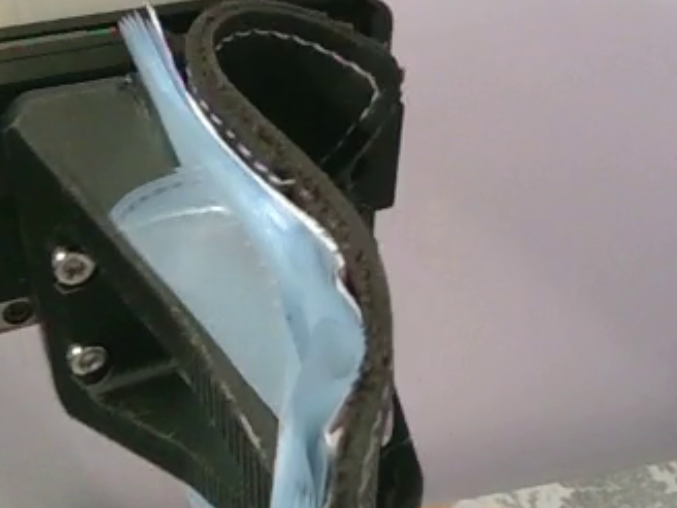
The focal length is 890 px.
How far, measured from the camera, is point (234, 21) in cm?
14.4

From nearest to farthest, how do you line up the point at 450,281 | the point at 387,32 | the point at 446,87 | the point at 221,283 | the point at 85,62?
the point at 221,283 → the point at 85,62 → the point at 387,32 → the point at 446,87 → the point at 450,281

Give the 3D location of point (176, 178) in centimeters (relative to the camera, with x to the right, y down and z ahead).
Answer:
(-2.3, -1.1, 12.4)

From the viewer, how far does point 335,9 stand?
6.85 inches

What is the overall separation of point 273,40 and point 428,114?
19.11 inches

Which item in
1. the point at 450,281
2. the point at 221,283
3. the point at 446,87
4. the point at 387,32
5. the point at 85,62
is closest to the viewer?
the point at 221,283

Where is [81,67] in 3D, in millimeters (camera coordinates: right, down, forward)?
(-41, -29, 138)

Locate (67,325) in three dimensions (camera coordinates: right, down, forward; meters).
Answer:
(-0.046, 0.012, 0.149)

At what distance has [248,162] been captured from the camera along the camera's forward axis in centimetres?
11.4

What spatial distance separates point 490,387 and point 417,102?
0.264 meters

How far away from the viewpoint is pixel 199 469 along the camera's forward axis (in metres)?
0.131

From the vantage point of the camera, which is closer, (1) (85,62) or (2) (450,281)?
(1) (85,62)

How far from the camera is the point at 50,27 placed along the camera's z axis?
0.146 metres

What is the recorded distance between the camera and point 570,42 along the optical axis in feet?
2.024

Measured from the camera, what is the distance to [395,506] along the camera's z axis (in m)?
0.112

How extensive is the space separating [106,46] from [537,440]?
70.6 centimetres

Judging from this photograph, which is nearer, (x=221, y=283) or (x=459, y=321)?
(x=221, y=283)

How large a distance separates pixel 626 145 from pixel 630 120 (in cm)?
1.9

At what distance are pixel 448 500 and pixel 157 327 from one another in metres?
0.702

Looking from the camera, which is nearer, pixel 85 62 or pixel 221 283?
pixel 221 283

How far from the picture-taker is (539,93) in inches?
24.84

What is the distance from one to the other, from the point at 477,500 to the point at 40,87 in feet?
2.215

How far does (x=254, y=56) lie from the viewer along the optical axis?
0.481 ft
